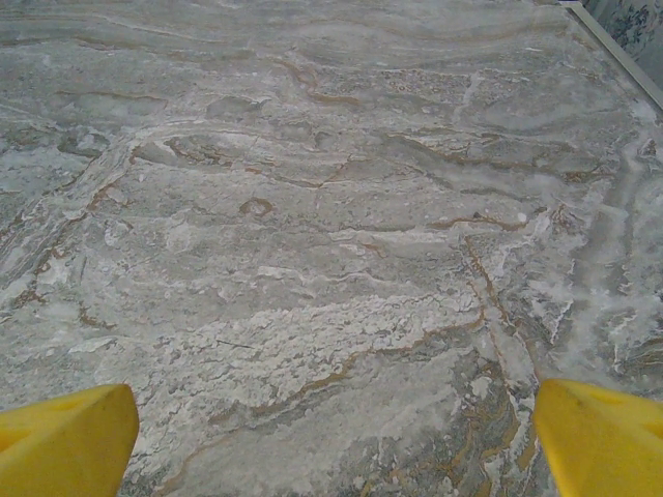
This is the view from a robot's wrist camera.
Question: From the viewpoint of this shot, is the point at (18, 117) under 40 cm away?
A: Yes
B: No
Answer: A

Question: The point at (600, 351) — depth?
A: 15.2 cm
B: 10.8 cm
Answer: A

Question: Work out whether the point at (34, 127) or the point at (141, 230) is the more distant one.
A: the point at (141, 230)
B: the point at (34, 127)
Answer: B

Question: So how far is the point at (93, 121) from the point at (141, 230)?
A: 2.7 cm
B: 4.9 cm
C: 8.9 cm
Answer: C

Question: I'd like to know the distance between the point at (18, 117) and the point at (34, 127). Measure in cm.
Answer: 1.5 cm

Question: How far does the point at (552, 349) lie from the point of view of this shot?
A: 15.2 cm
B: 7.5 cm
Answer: A

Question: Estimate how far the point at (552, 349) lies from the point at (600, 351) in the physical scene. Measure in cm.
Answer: 1.8 cm

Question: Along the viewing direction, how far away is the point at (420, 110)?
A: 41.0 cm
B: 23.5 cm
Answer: B

